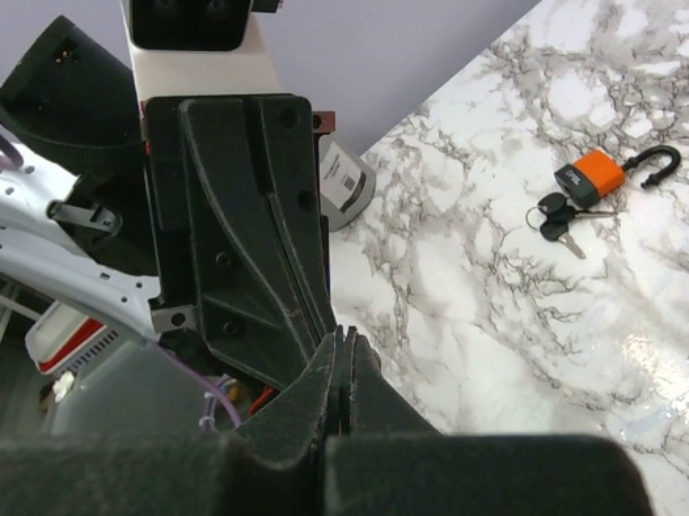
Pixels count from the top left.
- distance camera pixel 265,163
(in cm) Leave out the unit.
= 19.6
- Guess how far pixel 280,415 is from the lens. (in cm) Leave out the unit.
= 8.7
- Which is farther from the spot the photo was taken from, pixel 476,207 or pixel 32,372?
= pixel 32,372
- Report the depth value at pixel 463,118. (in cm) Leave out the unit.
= 62.8
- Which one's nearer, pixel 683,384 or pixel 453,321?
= pixel 683,384
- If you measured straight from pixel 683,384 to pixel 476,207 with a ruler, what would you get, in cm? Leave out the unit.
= 26.3
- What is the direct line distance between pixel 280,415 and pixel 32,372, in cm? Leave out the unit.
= 306.4
